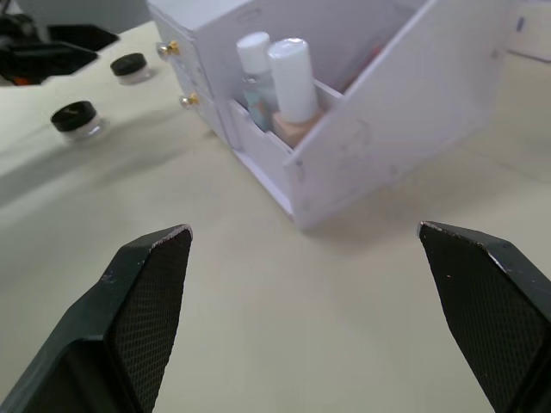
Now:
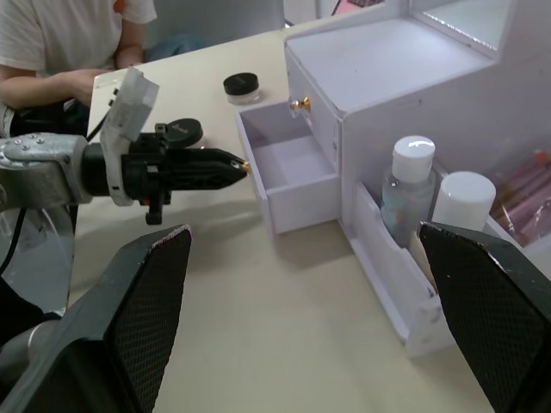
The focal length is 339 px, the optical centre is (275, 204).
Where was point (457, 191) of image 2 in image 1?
[279, 52]
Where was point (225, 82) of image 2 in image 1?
[112, 65]
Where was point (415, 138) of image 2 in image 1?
[254, 34]
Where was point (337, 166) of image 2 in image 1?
[209, 90]
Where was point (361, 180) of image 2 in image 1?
[231, 96]
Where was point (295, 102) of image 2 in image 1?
[163, 47]
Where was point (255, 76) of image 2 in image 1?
[141, 54]
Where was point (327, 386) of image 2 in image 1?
[234, 272]
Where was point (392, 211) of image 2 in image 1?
[254, 106]
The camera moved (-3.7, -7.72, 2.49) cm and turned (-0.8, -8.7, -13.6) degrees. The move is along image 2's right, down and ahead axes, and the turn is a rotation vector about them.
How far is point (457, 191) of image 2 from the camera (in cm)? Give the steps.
In image 1: (279, 52)
Lens distortion: small
With the camera's turn undone = (279, 52) rotated by (0.8, 8.7, 13.6) degrees = (368, 54)
Shift in y = 54 - 191 = -137 px
Pixels from centre = 54 - 204 = -150 px
Depth = (focal length * move down - pixels from centre * move ahead) / shift = (339 * (-7.72) - (-150) * 2.49) / (-137) = (-2617.08 - (-373.5)) / (-137) = -2243.58 / (-137) = 16.4 cm
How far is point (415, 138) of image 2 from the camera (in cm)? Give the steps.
In image 1: (254, 34)
Lens distortion: small
With the camera's turn undone = (254, 34) rotated by (0.8, 8.7, 13.6) degrees = (347, 32)
Shift in y = 32 - 138 = -106 px
Pixels from centre = 32 - 204 = -172 px
Depth = (focal length * move down - pixels from centre * move ahead) / shift = (339 * (-7.72) - (-172) * 2.49) / (-106) = (-2617.08 - (-428.28)) / (-106) = -2188.8 / (-106) = 20.6 cm
